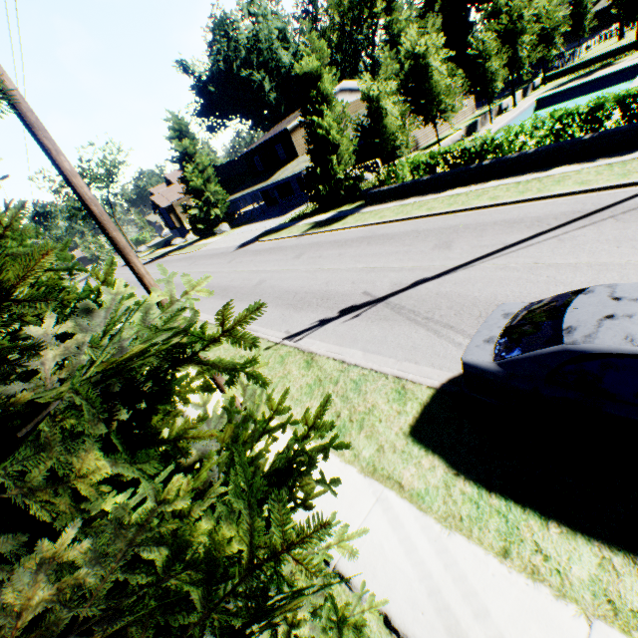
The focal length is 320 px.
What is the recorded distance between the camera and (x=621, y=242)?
23.1 ft

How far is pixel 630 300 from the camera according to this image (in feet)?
11.4

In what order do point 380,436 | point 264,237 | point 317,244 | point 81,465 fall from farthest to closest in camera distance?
point 264,237 → point 317,244 → point 380,436 → point 81,465

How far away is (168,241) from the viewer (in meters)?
58.2

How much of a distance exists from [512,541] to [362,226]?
14966mm

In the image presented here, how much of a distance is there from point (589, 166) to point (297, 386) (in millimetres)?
12520

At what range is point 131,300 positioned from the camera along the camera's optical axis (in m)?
2.65

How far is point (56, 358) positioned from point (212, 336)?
964mm

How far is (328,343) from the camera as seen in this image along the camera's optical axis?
8.42 m

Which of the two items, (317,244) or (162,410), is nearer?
(162,410)

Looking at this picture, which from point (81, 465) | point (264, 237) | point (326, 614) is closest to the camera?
point (81, 465)

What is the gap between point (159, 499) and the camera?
1.42 metres

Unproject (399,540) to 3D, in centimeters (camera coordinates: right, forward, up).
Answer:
(97, 385, -267)

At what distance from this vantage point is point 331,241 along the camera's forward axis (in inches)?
651

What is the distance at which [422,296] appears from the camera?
27.8 feet

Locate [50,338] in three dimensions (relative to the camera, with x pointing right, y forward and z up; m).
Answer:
(-1.77, 2.11, -0.13)

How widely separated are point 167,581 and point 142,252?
80600 millimetres

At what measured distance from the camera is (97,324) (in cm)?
237

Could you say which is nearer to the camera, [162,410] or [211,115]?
[162,410]

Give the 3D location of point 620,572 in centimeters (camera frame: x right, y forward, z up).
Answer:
(276, 292, -232)

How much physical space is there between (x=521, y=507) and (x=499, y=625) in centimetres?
115

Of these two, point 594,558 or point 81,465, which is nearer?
point 81,465

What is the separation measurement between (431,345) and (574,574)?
415 centimetres
